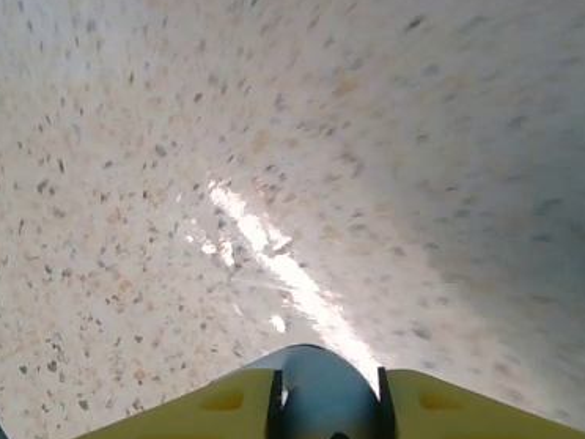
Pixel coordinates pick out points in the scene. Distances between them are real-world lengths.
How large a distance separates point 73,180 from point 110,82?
33mm

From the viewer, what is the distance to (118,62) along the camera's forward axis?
18.7 centimetres

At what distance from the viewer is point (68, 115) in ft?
0.645

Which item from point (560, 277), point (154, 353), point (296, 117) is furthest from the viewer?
point (154, 353)

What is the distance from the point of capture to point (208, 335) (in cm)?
18.0

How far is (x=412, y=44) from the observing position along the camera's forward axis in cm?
15.0

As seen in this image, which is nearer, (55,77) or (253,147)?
(253,147)

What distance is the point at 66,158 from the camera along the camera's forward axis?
198 mm

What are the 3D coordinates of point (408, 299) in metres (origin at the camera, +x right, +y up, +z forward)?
(0.029, -0.020, 0.155)

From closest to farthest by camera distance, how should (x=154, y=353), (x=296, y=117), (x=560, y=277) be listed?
(x=560, y=277) → (x=296, y=117) → (x=154, y=353)

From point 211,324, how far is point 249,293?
0.051ft

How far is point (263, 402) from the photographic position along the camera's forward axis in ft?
0.262

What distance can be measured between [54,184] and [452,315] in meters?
0.130

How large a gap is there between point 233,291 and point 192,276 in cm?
1.4

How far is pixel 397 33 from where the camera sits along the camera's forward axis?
152 mm

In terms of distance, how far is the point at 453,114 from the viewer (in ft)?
0.483

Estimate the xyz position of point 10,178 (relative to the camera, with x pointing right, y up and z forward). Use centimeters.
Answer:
(-9.4, 1.4, 20.8)

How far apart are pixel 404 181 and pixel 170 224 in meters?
0.071

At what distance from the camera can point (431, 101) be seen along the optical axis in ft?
0.489

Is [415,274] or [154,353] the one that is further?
[154,353]

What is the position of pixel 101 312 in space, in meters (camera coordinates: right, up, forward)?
(-0.059, -0.028, 0.195)

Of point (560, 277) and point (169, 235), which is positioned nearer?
point (560, 277)

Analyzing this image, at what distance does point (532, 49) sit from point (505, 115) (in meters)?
0.016
